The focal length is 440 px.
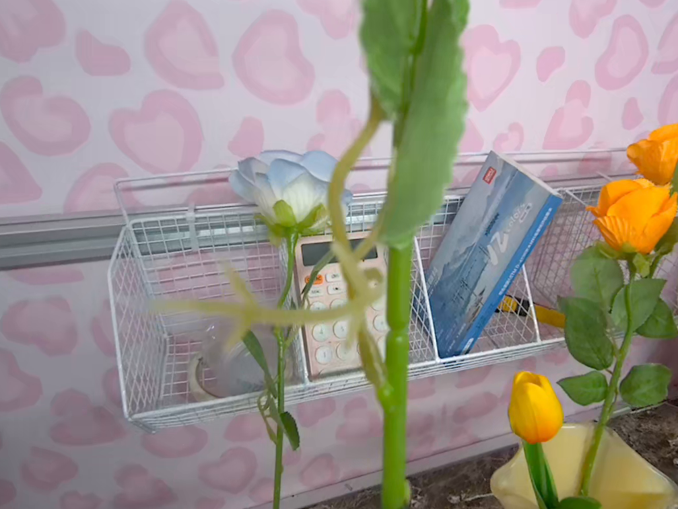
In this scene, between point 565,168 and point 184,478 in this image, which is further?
point 184,478

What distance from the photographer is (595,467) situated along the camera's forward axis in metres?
0.376

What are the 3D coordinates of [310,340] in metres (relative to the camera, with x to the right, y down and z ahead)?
(-0.024, 0.074, 0.408)

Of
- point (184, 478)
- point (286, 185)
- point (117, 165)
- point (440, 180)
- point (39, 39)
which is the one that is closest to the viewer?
point (440, 180)

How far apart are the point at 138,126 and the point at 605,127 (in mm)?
510

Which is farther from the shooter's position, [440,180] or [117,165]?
[117,165]

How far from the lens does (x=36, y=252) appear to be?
1.338 feet

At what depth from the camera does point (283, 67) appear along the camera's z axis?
16.70 inches

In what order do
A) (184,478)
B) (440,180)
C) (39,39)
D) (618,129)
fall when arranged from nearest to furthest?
1. (440,180)
2. (39,39)
3. (618,129)
4. (184,478)

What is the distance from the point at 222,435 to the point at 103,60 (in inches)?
15.69

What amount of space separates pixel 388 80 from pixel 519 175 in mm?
341

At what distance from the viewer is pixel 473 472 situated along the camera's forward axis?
606 millimetres

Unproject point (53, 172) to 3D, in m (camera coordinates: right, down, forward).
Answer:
(-0.240, -0.064, 0.418)

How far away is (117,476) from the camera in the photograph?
553mm

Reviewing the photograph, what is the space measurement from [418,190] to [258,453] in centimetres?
58.1

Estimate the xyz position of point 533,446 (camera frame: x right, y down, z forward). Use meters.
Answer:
(0.140, 0.129, 0.296)

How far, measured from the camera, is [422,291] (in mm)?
481

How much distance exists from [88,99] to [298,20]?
0.609ft

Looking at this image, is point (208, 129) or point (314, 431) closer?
point (208, 129)

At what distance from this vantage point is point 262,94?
42.9 cm

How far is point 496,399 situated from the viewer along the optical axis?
2.143ft

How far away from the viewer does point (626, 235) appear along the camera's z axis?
335 millimetres

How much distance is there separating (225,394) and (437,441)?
1.312 ft
